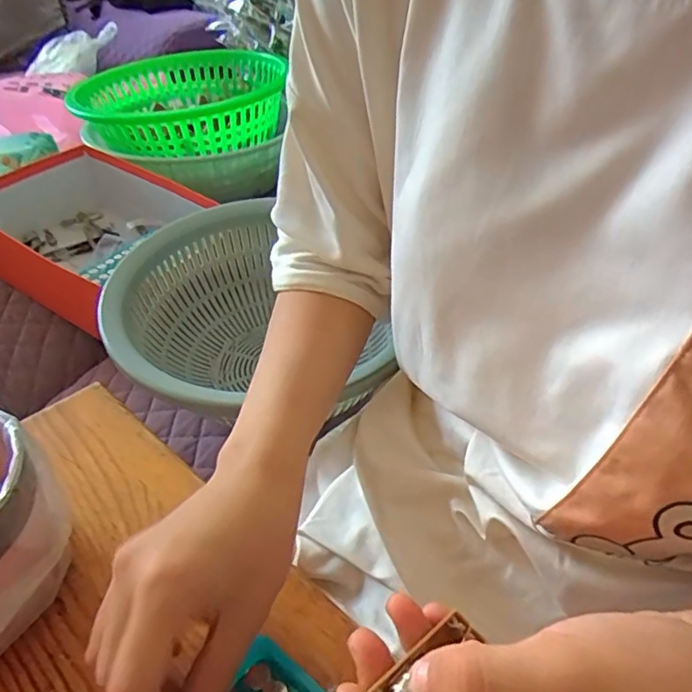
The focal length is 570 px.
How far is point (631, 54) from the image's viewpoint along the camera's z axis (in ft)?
0.567

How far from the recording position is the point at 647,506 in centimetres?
19.9

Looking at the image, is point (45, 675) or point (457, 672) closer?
point (457, 672)

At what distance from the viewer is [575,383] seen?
0.221 meters

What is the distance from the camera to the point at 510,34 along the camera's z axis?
0.195m

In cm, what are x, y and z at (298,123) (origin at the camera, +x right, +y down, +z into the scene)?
(-2.5, -11.6, 29.9)

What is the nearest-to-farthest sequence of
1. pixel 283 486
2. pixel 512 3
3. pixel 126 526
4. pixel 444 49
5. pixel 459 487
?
pixel 512 3 → pixel 444 49 → pixel 283 486 → pixel 459 487 → pixel 126 526

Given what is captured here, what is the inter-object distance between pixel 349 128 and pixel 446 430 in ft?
0.553

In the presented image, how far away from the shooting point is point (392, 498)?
1.028ft

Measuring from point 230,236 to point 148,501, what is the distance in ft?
1.060

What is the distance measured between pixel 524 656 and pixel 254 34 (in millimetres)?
961

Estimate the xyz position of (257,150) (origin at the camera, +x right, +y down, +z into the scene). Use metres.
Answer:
(-0.123, -0.271, 0.791)

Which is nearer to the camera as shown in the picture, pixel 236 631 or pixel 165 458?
pixel 236 631

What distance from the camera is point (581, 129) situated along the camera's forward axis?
0.191 m

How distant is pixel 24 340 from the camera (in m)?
0.653

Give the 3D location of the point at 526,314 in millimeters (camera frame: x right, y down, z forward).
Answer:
(73, -13, 230)

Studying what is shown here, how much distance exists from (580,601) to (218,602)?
0.528 ft

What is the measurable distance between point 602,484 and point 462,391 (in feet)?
0.237

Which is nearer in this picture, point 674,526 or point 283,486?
point 674,526

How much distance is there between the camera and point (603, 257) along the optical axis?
20.1 centimetres

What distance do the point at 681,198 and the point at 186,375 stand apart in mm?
464

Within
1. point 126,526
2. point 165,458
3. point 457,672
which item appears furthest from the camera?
point 165,458

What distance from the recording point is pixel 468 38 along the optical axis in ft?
0.679
